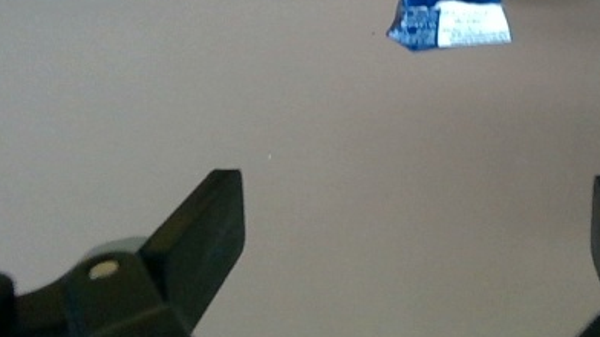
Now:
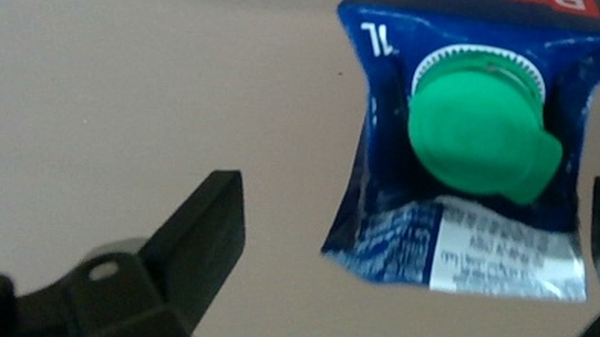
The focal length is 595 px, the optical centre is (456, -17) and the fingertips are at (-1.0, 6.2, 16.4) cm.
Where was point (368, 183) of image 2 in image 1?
[404, 3]
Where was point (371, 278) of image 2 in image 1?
[411, 47]
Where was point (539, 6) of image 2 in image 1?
out of view
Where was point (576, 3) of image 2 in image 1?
out of view
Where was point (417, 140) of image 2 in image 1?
out of view
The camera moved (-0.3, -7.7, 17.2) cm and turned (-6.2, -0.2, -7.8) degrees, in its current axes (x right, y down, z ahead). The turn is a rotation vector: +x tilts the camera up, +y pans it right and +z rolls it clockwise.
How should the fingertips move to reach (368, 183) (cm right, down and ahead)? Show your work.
Match in image 1: (404, 3)
Lens distortion: small
Without the rotation = (404, 3) rotated by (6.2, 0.2, 7.8) degrees = (408, -68)
Parallax in y = -68 − 183 = -251 px
Pixels from centre = -68 − (-17) = -51 px
Depth = (focal length × move down − pixels from centre × move ahead) ÷ parallax = (595 × (-7.7) − (-51) × 17.2) ÷ (-251) = (-4581.5 − (-877.2)) ÷ (-251) = -3704.3 ÷ (-251) = 14.8 cm
Right of the camera = (x − centre x) × depth ÷ focal length = (368 − 456) × 14.8 ÷ 595 = -2.2 cm
Down from the camera = (y − centre y) × depth ÷ focal length = (183 − (-17)) × 14.8 ÷ 595 = 5.0 cm
Offset = (right, down, depth) − fingertips = (-2.2, 5.0, 14.8) − (-1.0, 6.2, 16.4) = (-1.2, -1.2, -1.6) cm
If I closed now, would that point be between the fingertips? maybe
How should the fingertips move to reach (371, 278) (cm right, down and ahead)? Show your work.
Match in image 1: (411, 47)
Lens distortion: small
Without the rotation = (411, 47) rotated by (6.2, 0.2, 7.8) degrees = (409, -24)
Parallax in y = -24 − 278 = -302 px
Pixels from centre = -24 − (-17) = -7 px
Depth = (focal length × move down − pixels from centre × move ahead) ÷ parallax = (595 × (-7.7) − (-7) × 17.2) ÷ (-302) = (-4581.5 − (-120.4)) ÷ (-302) = -4461.1 ÷ (-302) = 14.8 cm
Right of the camera = (x − centre x) × depth ÷ focal length = (371 − 456) × 14.8 ÷ 595 = -2.1 cm
Down from the camera = (y − centre y) × depth ÷ focal length = (278 − (-17)) × 14.8 ÷ 595 = 7.3 cm
Offset = (right, down, depth) − fingertips = (-2.1, 7.3, 14.8) − (-1.0, 6.2, 16.4) = (-1.1, 1.1, -1.6) cm
If I closed now, would that point be between the fingertips? yes
